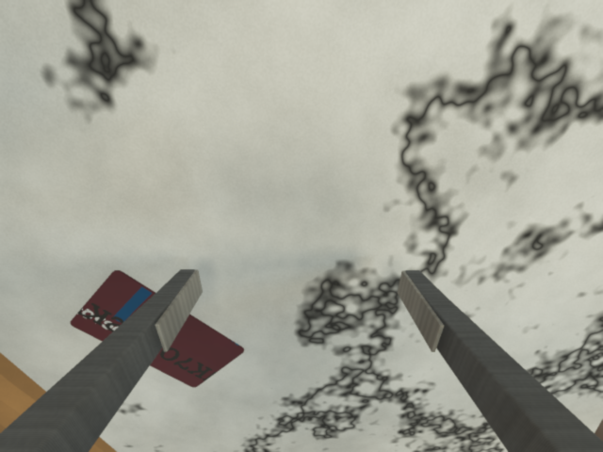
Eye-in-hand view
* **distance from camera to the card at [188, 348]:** 14 centimeters
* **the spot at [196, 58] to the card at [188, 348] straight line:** 15 centimeters
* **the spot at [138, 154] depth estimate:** 9 centimeters
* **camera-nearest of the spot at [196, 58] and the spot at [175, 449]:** The spot at [196, 58]
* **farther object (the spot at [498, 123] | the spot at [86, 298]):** The spot at [86, 298]
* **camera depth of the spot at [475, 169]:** 10 centimeters
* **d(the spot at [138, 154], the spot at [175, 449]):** 24 centimeters
